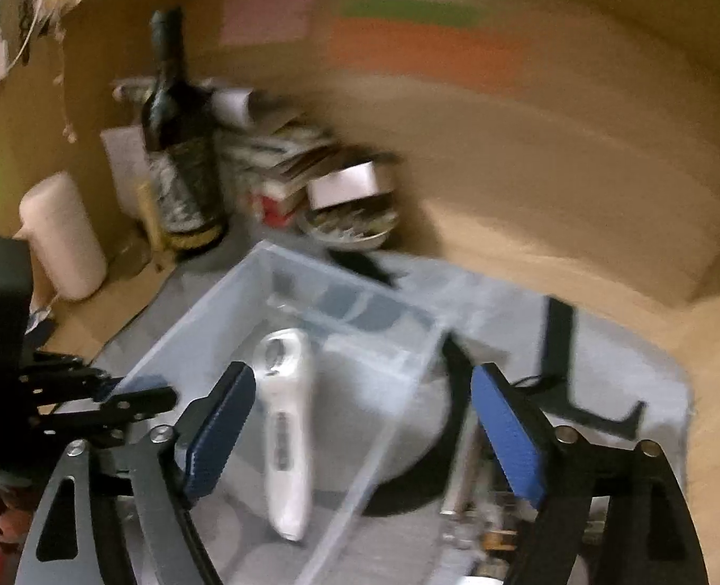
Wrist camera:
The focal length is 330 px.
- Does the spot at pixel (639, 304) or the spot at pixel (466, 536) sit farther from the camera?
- The spot at pixel (639, 304)
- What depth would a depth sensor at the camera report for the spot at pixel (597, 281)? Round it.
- ~33 cm
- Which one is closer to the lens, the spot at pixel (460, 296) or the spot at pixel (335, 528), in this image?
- The spot at pixel (335, 528)
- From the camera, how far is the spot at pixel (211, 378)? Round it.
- ~25 cm
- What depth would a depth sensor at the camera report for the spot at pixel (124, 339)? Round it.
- ~27 cm
